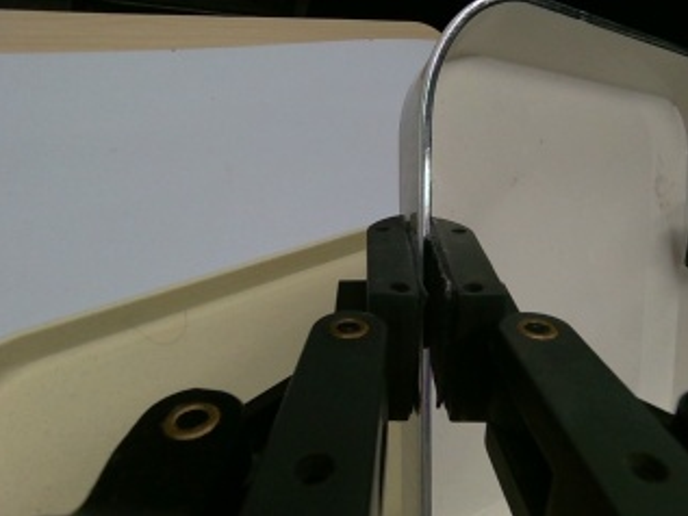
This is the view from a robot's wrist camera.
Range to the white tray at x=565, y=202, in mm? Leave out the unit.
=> 156
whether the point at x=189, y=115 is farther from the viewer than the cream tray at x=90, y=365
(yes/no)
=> yes
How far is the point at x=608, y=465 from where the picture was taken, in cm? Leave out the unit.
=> 4.5
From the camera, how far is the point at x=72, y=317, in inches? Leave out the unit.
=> 7.5
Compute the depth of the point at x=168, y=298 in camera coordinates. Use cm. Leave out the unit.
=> 21.2
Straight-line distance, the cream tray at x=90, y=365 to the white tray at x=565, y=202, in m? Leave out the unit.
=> 0.188
